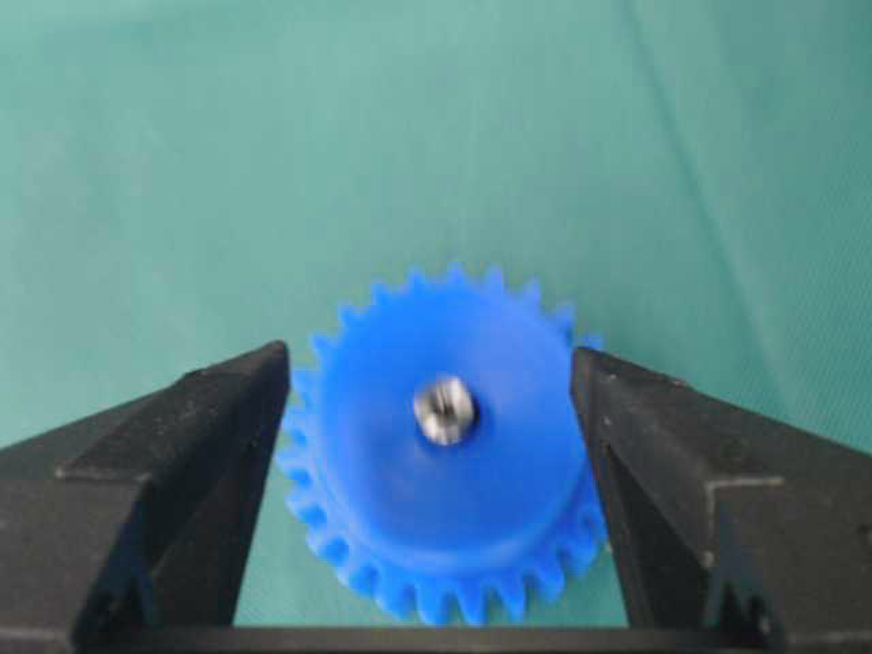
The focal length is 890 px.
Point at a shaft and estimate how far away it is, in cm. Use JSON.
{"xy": [446, 410], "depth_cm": 18.4}
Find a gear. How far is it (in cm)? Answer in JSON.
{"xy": [450, 518], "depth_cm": 17.9}
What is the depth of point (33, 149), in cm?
26.8
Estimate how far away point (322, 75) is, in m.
0.27
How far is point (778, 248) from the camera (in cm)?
24.0
